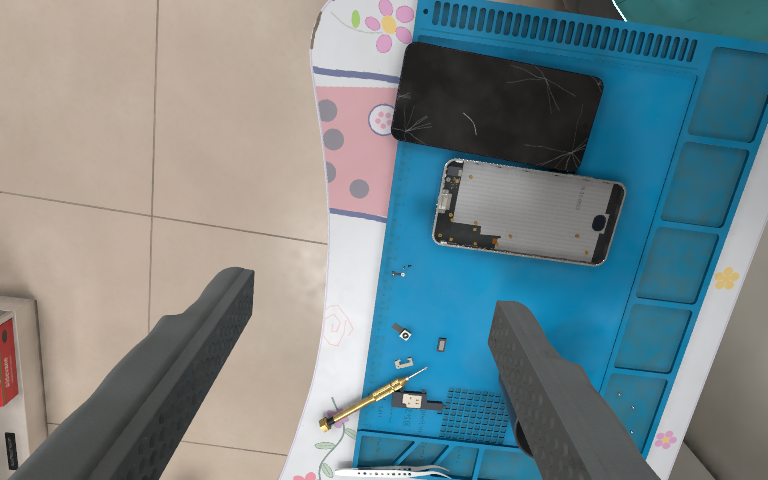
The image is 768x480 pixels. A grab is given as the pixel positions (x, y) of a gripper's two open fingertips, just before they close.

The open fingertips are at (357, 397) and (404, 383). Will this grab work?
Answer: No

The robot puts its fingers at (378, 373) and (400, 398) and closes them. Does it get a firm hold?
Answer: Yes

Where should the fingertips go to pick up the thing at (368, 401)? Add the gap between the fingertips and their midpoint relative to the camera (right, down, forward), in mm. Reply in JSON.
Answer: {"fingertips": [[361, 385], [377, 407]], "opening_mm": 30, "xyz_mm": [-14, 154, 482]}

